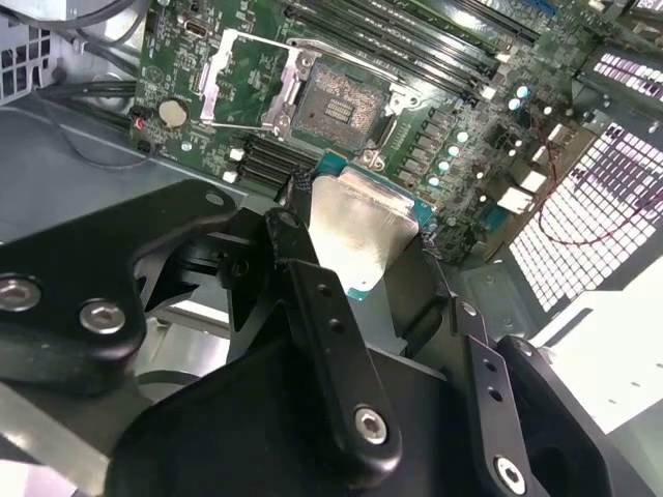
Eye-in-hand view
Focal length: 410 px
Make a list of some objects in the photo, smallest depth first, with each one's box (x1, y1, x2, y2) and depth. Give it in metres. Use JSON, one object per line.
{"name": "black cable", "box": [13, 0, 137, 30], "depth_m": 0.223}
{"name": "green computer motherboard", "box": [132, 0, 659, 262], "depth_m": 0.298}
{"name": "black cable", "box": [56, 31, 138, 76], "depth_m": 0.298}
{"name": "black cable", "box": [37, 82, 136, 98], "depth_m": 0.307}
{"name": "black cable", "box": [47, 98, 131, 131], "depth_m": 0.328}

